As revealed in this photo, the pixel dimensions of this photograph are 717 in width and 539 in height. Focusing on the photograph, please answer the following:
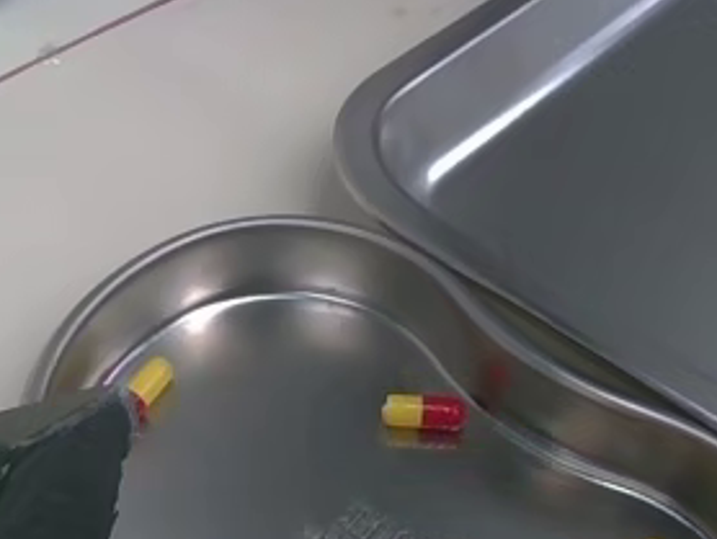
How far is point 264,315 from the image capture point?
25.5 centimetres

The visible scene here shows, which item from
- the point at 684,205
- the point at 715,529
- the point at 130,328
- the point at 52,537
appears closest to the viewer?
the point at 52,537

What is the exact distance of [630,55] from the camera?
351mm

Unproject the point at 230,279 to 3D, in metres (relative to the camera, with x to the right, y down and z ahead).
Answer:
(-0.031, 0.003, 0.255)

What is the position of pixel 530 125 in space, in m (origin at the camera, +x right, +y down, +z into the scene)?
(0.054, -0.045, 0.320)

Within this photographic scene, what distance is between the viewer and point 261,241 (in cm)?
25.6

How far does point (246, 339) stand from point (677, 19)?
0.214m

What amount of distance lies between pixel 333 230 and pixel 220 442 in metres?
0.060

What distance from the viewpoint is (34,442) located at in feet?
0.259

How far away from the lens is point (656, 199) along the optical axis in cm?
29.7

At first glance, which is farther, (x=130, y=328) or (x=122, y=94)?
(x=122, y=94)

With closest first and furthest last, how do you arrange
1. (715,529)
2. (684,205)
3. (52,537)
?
(52,537), (715,529), (684,205)

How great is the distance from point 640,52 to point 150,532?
237 millimetres

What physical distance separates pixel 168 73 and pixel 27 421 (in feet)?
0.838

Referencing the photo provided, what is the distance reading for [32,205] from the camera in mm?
281

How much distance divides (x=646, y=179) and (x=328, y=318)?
11.2 centimetres

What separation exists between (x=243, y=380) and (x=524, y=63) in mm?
151

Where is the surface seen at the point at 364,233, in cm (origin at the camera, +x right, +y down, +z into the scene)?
(0.2, -0.8, 25.5)

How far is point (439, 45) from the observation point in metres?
0.308

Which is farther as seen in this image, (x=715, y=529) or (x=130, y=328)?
(x=130, y=328)

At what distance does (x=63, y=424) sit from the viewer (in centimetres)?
8.5

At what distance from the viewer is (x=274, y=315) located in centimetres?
25.5

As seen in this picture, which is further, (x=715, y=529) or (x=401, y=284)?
(x=401, y=284)
